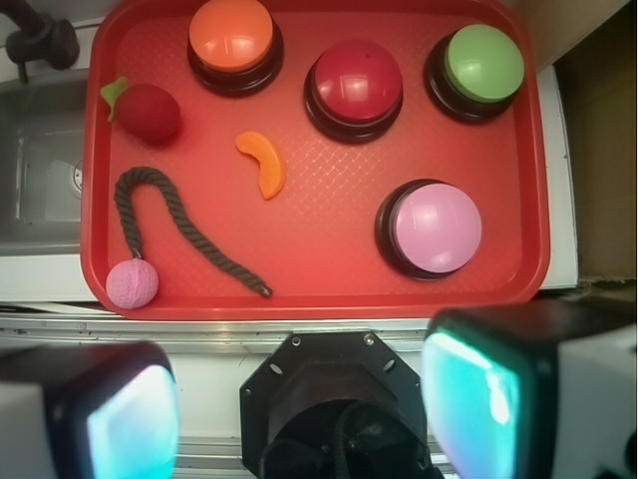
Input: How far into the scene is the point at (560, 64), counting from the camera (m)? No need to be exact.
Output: 0.31 m
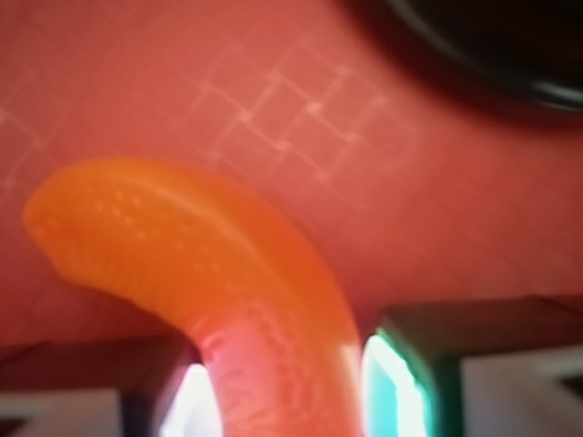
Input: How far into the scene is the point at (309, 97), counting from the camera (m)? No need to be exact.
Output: 0.08 m
